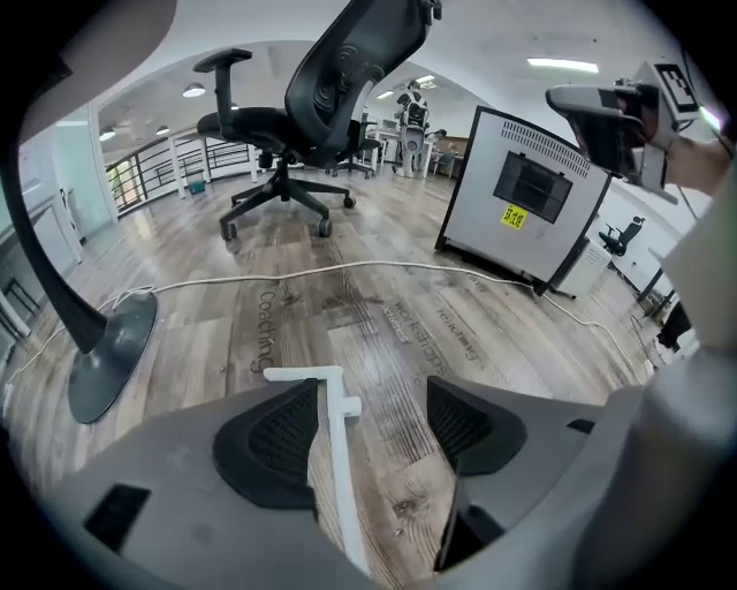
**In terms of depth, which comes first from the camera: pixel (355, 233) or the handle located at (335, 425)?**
the handle located at (335, 425)

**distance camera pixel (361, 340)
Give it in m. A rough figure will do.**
0.32 m

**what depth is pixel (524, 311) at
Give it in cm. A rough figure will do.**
43 cm

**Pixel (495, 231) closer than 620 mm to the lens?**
yes

